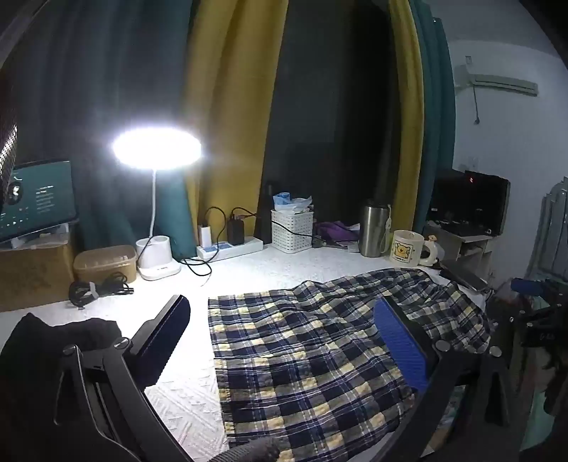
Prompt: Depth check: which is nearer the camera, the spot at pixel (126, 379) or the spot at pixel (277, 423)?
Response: The spot at pixel (126, 379)

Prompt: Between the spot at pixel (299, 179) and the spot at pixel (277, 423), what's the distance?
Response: Approximately 691 mm

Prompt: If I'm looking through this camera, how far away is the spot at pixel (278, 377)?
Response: Approximately 206 mm

